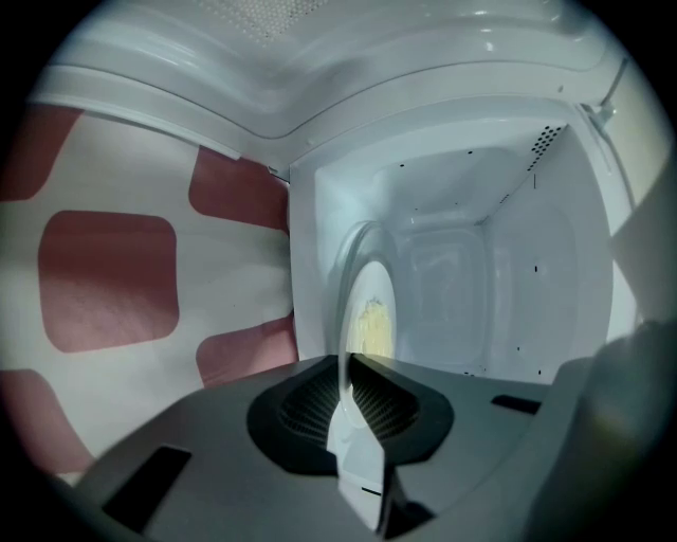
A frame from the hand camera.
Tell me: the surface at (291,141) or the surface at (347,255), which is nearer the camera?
surface at (291,141)
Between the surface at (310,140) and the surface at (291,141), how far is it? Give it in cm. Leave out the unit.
1.2
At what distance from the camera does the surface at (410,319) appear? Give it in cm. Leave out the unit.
30.7
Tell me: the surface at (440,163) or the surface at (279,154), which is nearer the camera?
surface at (279,154)
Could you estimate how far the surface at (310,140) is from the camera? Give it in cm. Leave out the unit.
8.1
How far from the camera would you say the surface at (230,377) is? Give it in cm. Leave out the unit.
8.8
